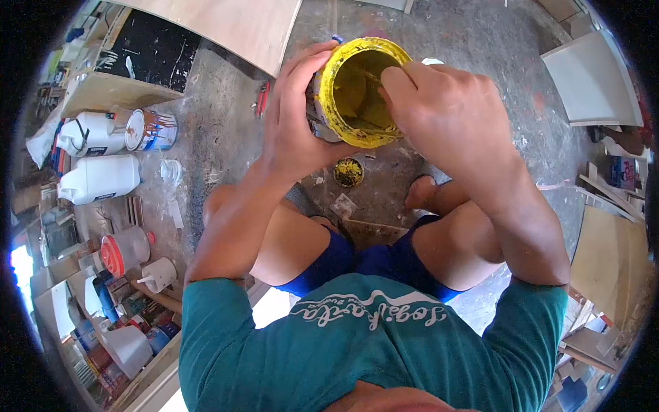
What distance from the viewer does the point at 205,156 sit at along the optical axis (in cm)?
52.8

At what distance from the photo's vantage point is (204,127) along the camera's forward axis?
0.496m

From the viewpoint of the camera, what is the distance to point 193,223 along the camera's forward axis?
510mm

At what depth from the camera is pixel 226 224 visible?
280 mm

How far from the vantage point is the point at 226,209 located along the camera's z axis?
27.7 centimetres

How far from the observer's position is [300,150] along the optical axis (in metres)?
0.209

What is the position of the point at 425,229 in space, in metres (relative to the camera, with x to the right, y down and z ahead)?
(0.205, 0.049, 0.419)

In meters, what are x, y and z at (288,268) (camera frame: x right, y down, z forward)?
(-0.085, 0.127, 0.419)

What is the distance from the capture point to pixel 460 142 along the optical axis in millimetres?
124

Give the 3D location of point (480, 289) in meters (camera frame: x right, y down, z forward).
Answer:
(0.674, 0.375, 0.723)

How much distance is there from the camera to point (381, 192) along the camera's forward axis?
0.715m

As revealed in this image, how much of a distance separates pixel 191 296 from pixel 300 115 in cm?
28.9

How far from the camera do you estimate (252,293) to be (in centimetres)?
63.5
